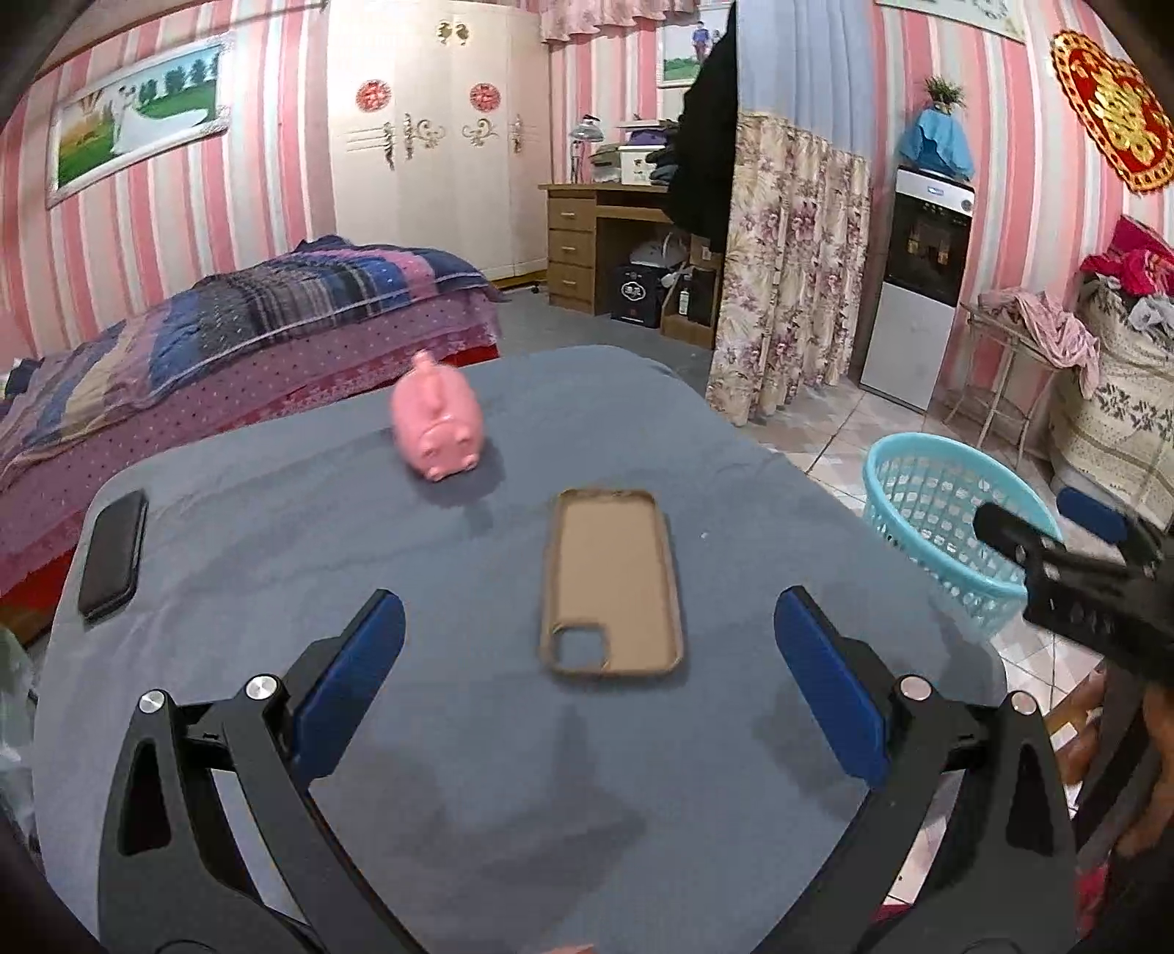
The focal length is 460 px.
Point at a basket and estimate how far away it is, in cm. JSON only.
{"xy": [927, 485], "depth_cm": 43.2}
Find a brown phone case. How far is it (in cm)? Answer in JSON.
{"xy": [609, 558], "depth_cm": 28.6}
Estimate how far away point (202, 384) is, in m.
0.780
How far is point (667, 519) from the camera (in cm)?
31.9
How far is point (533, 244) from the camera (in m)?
2.907
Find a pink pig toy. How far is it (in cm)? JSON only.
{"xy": [438, 425], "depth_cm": 32.5}
